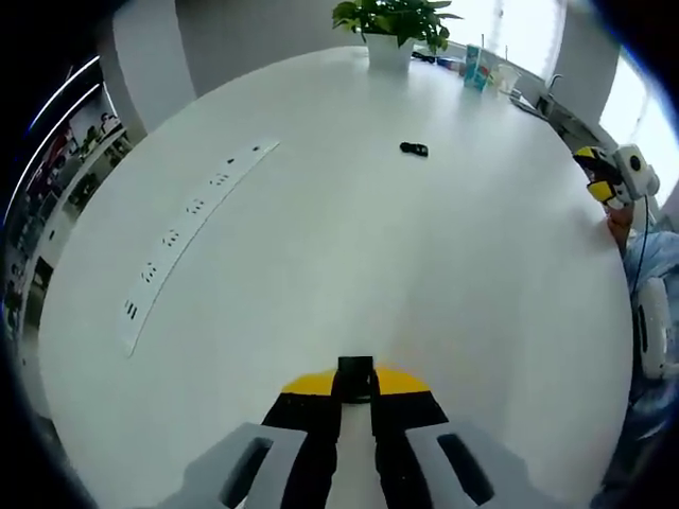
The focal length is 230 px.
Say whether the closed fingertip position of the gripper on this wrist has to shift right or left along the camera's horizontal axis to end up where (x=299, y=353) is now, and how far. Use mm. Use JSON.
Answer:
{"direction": "left", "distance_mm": 29}

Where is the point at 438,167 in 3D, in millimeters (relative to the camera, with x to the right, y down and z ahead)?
(96, -110, 215)

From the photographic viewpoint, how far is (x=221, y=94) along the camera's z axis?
433mm

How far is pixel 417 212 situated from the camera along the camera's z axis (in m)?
0.182

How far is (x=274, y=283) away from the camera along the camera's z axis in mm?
151

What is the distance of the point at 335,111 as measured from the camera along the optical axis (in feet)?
0.934

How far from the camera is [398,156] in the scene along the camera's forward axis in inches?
8.74

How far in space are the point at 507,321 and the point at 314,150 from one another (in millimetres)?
253

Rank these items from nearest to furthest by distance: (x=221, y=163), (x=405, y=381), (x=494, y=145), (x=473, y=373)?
(x=405, y=381)
(x=473, y=373)
(x=221, y=163)
(x=494, y=145)

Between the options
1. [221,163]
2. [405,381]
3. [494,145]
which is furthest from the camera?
[494,145]

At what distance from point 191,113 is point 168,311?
57.9cm

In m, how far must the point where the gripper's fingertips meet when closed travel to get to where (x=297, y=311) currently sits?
0.043

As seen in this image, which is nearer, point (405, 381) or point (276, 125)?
point (405, 381)

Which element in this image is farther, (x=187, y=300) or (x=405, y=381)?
(x=187, y=300)

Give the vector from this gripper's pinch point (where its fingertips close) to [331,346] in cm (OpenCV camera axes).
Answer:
(-0.9, -0.2, 0.7)

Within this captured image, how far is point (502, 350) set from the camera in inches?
4.94

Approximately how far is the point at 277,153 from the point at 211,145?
139 millimetres

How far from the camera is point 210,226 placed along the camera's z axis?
178mm

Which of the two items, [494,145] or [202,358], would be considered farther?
[494,145]

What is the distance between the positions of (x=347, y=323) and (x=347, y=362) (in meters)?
0.026

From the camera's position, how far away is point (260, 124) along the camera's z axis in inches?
10.84

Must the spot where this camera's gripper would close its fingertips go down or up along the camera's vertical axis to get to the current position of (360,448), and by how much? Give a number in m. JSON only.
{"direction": "down", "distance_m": 0.056}

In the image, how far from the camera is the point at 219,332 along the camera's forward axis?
0.133 meters

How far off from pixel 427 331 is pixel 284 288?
99 mm

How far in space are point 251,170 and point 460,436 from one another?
271 millimetres

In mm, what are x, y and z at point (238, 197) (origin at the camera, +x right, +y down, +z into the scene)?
(-111, -69, 194)

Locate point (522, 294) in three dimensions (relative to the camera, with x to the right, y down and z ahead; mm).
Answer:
(141, 22, 145)
